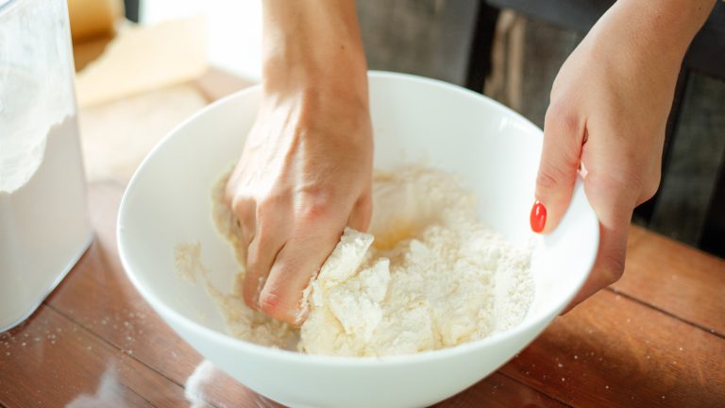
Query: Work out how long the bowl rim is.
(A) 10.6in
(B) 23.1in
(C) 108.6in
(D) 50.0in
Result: A
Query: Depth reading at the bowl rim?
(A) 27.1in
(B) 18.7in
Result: A
